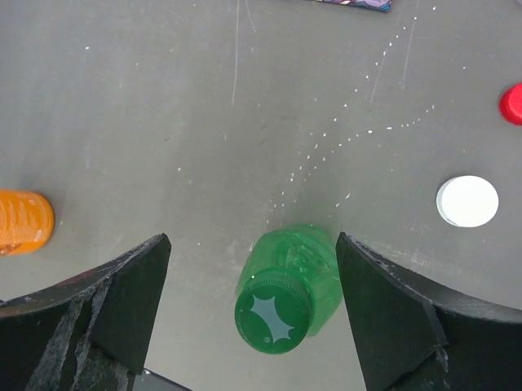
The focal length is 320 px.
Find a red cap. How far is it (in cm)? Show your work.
Position in the image: (514, 103)
Endpoints: (510, 87), (510, 123)
Apparent size = 123 − 87 = 36 px
Real size ≈ 2.7 cm
Distance = focal length × real size ÷ apparent size = 320 × 2.7 ÷ 36 = 24.0 cm
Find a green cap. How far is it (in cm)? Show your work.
Position in the image: (273, 310)
Endpoints: (256, 347), (292, 275)
Apparent size = √((292 − 256)² + (347 − 275)²) = 80 px
Real size ≈ 3.0 cm
Distance = focal length × real size ÷ apparent size = 320 × 3.0 ÷ 80 = 12.0 cm
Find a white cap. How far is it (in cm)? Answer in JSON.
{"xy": [466, 201], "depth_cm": 24.2}
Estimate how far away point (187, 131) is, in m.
0.303
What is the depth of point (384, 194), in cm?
26.3
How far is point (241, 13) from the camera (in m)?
0.297
